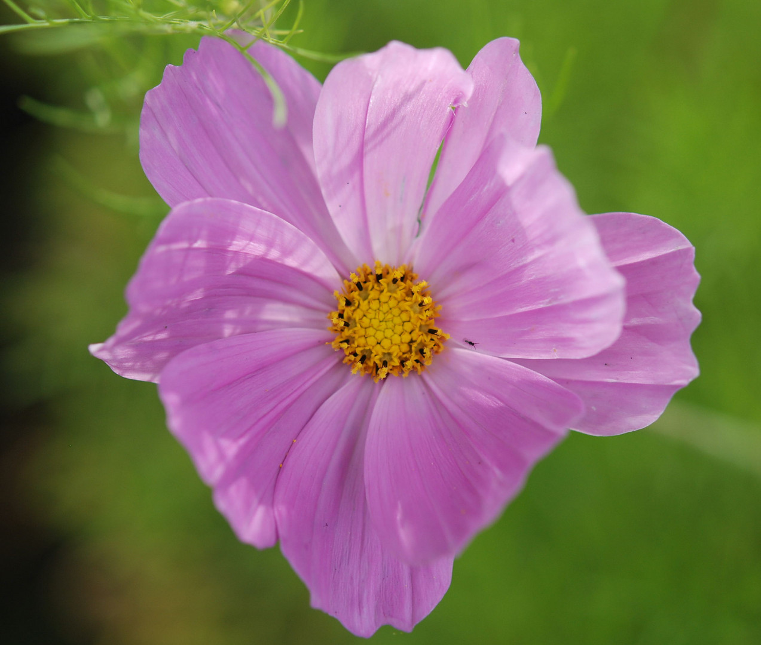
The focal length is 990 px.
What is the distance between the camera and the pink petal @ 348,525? approx. 12.1cm
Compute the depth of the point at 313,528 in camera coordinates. approx. 11.9cm
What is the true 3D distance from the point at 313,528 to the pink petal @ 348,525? approx. 0.5cm
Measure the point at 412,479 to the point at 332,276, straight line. approx. 2.8cm
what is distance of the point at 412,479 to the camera approx. 12.0cm
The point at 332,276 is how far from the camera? approx. 12.7cm
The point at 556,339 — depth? approx. 11.2cm
